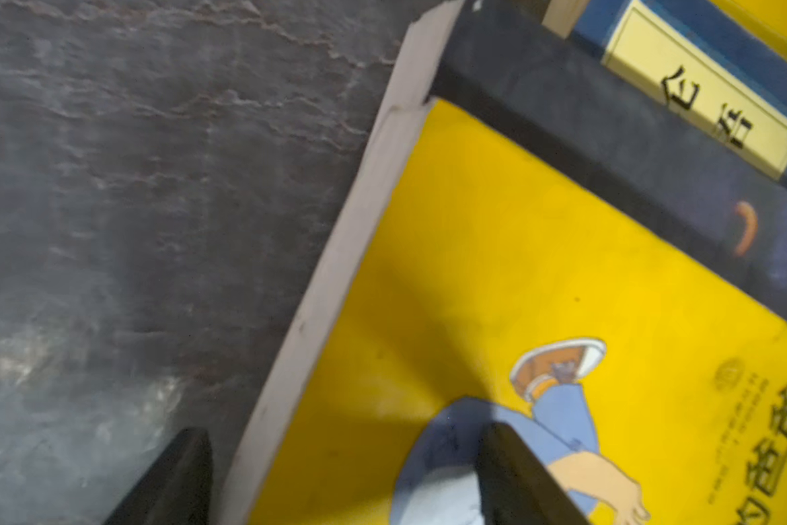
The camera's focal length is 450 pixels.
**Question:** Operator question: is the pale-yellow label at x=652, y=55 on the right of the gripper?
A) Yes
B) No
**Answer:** A)

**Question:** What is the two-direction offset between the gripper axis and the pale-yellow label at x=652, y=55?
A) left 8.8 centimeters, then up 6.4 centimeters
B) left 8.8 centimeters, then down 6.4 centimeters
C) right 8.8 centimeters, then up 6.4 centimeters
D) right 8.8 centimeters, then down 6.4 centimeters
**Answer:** C)

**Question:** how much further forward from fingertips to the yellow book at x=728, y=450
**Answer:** 1.3 centimeters

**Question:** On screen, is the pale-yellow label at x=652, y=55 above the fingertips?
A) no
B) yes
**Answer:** B)

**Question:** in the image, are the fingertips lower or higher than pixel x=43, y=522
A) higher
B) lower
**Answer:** A)

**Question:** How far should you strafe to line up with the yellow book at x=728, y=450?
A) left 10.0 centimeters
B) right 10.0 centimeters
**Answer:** B)

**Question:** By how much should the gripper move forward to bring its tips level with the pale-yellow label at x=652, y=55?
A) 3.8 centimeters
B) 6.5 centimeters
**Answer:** B)

